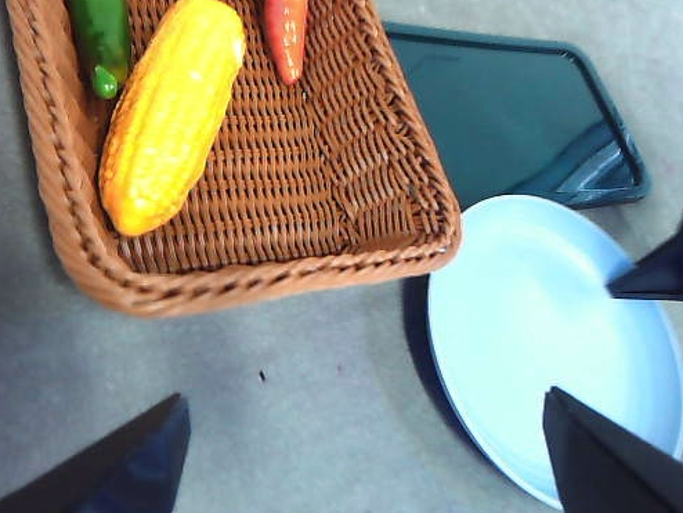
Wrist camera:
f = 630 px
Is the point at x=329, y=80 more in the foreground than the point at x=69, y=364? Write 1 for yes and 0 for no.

0

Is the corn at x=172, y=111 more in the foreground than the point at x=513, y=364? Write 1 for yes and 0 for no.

1

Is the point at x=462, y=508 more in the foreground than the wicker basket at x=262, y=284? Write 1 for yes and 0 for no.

0

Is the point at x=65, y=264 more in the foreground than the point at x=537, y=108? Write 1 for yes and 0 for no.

1

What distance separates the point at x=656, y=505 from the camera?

Around 8.0 centimetres

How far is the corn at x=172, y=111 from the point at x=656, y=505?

Around 26.1 centimetres

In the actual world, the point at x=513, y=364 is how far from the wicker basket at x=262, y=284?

Around 19.5 centimetres

